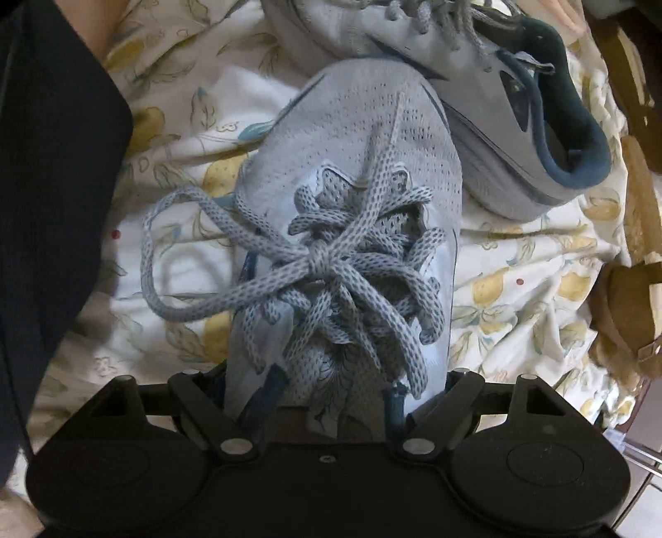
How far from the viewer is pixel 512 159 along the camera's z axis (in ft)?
0.44

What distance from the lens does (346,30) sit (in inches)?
4.56

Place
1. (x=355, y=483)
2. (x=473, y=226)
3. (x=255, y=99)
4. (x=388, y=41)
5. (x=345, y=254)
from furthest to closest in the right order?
1. (x=473, y=226)
2. (x=255, y=99)
3. (x=388, y=41)
4. (x=345, y=254)
5. (x=355, y=483)

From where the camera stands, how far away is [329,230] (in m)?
0.10

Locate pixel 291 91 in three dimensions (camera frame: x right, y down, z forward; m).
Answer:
(-0.022, -0.118, 0.159)

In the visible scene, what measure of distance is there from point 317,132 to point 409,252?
5.7 centimetres

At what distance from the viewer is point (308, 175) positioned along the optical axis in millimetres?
103

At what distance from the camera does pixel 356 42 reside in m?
0.12

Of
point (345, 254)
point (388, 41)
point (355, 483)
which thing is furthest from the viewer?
point (388, 41)

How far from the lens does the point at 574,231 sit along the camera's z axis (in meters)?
0.21

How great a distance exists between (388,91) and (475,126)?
0.06 metres

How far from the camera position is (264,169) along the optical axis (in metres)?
0.11

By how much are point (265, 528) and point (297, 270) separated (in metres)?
0.07

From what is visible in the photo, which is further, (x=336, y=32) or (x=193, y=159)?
(x=193, y=159)

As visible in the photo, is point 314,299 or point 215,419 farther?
point 314,299

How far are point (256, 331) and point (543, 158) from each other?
15.3cm

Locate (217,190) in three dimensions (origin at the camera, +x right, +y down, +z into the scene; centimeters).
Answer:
(-6.5, -5.6, 16.5)

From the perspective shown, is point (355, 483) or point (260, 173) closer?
point (355, 483)

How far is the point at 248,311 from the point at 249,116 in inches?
5.04

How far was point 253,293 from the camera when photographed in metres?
0.09

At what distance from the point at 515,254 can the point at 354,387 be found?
0.610ft

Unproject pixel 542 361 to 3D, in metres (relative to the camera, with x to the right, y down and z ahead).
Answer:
(0.183, 0.063, 0.212)

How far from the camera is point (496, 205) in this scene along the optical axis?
17.7 cm
